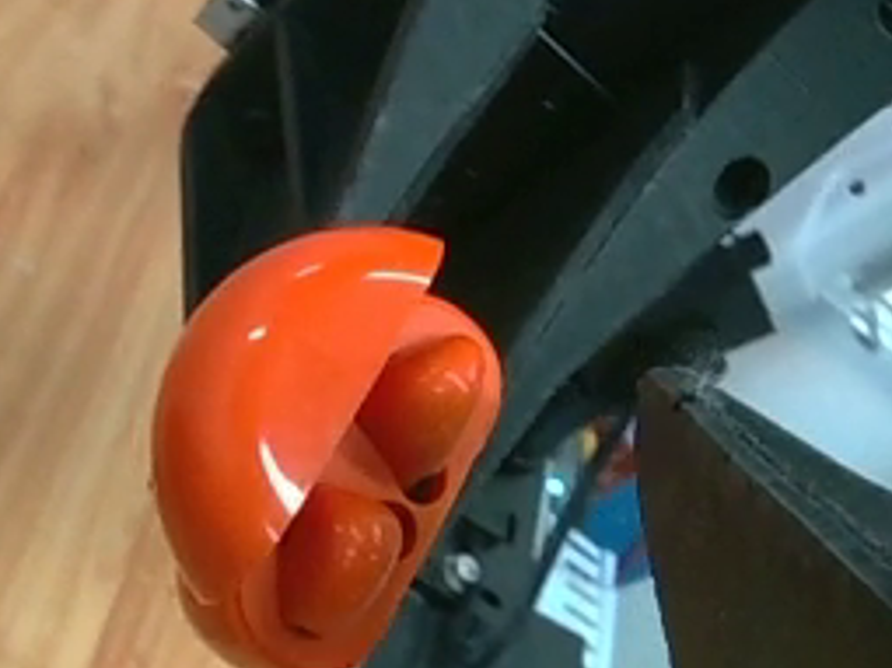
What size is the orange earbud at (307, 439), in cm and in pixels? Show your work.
Actual span: about 5.0 cm
Edges: (207, 642), (411, 232)
Span in the image = sqrt((411 - 207)^2 + (642 - 232)^2) = 458 px
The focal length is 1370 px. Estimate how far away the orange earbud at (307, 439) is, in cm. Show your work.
Depth = focal length * actual span / span in the image = 1370 * 5.0 / 458 = 15.0 cm
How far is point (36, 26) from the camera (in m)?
0.551
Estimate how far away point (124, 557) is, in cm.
43.9
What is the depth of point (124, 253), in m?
0.510
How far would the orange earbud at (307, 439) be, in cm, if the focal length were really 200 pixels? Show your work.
Depth = focal length * actual span / span in the image = 200 * 5.0 / 458 = 2.2 cm
